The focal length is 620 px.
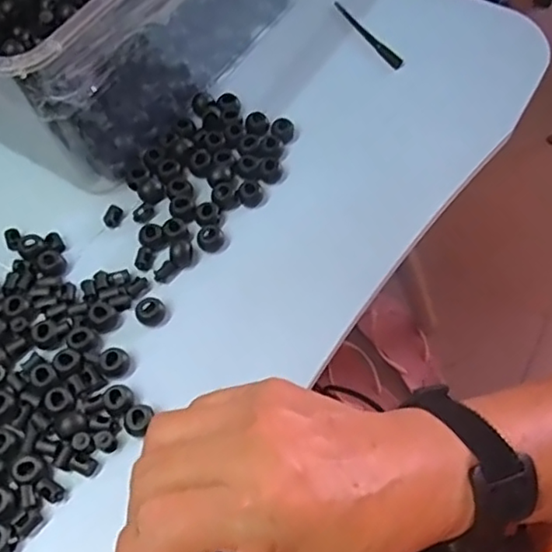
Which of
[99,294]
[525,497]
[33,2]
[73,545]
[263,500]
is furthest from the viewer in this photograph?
[33,2]

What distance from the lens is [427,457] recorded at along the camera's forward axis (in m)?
0.259

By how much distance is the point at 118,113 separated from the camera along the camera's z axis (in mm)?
451

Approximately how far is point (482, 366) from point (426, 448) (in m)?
0.911

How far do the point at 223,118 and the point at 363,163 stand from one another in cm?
11.0

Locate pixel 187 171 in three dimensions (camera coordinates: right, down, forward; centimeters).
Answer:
(-6.2, -7.4, 44.2)

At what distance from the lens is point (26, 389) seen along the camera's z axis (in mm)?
361

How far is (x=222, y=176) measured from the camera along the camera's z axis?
42.9cm

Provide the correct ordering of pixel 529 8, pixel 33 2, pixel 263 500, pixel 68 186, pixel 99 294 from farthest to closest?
pixel 529 8
pixel 33 2
pixel 68 186
pixel 99 294
pixel 263 500

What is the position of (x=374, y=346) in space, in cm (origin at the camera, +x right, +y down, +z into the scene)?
(17.5, 12.5, 109.5)

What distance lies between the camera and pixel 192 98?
0.468 m

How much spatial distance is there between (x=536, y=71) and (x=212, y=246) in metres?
0.284

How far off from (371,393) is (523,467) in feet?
2.658

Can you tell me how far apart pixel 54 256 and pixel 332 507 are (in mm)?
261

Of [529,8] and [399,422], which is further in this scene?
[529,8]

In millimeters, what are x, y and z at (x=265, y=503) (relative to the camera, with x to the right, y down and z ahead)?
(-4, 79, 214)

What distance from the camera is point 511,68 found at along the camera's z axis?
465 mm

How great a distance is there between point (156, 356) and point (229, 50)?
0.250 m

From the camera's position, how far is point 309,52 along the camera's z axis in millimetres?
507

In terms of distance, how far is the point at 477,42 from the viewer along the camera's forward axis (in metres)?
0.472

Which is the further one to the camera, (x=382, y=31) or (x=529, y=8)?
(x=529, y=8)

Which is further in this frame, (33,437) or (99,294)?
(99,294)

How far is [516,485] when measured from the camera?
0.266m
